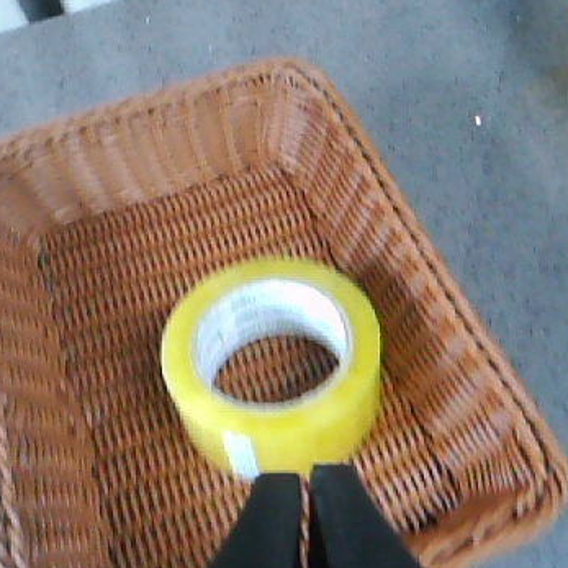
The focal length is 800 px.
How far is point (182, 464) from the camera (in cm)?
41.1
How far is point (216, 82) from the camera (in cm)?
48.4
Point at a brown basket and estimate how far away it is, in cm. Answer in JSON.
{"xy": [84, 220], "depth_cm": 50.0}
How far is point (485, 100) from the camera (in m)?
0.556
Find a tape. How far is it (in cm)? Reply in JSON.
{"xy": [259, 298], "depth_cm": 41.8}
